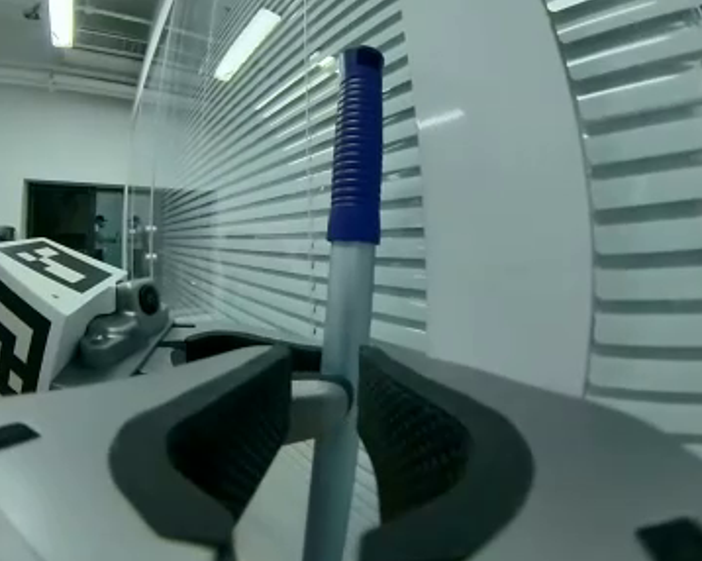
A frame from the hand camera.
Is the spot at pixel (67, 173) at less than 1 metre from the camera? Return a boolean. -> false
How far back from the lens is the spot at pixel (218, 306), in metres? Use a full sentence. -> Along the camera's viewing axis, the spot at pixel (218, 306) is 0.664 metres out.
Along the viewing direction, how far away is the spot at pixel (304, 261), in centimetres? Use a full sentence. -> Relative to the camera, the spot at pixel (304, 261) sits at a depth of 42.0 centimetres.
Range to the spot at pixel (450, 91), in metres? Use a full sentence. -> The spot at pixel (450, 91) lies at roughly 0.230 metres from the camera.
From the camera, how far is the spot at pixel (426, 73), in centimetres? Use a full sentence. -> The camera is separated from the spot at pixel (426, 73) by 24.3 centimetres.
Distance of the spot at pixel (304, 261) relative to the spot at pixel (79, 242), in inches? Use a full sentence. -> The straight-line distance between the spot at pixel (79, 242) and the spot at pixel (304, 261) is 166.7 inches.
